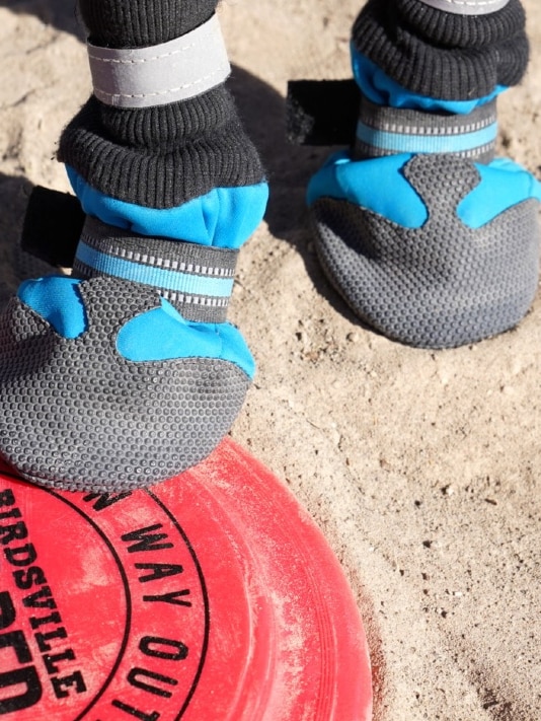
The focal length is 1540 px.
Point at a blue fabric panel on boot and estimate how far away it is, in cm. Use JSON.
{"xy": [183, 219], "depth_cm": 48.1}
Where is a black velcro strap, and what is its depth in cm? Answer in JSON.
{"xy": [52, 226], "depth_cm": 54.7}
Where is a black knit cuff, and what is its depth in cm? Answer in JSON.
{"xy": [162, 150], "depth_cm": 47.8}
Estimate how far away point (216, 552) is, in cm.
48.7
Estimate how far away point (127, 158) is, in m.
0.476
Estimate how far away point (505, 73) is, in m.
0.567
